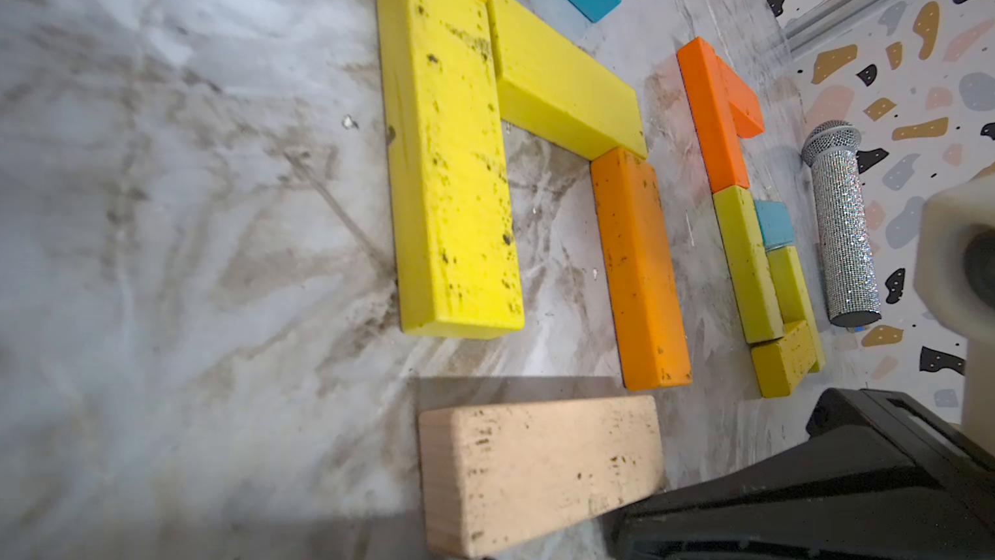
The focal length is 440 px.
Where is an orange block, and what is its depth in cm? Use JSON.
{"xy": [638, 269], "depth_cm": 16.3}
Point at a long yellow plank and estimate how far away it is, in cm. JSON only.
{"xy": [447, 155], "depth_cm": 10.4}
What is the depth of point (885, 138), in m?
0.596
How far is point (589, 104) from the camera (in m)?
0.157
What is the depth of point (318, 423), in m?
0.087
